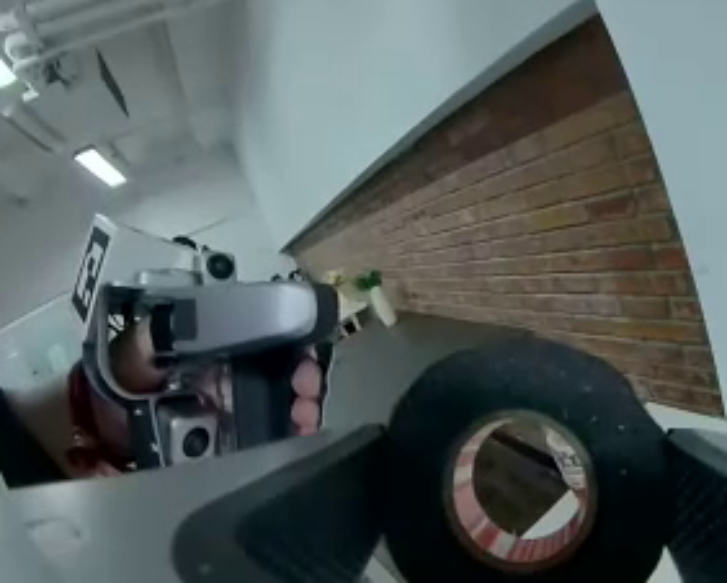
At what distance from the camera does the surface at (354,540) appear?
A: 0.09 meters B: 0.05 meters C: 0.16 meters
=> A
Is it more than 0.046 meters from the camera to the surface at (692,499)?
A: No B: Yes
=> B
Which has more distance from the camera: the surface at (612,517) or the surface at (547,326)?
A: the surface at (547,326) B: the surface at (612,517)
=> A
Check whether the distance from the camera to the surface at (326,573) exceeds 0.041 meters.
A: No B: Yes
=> B
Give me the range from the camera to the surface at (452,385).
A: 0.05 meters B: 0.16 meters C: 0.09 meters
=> C
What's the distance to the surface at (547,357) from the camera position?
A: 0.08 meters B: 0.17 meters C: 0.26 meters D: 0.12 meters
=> A
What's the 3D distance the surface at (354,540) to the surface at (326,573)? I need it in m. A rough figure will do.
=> 0.01 meters
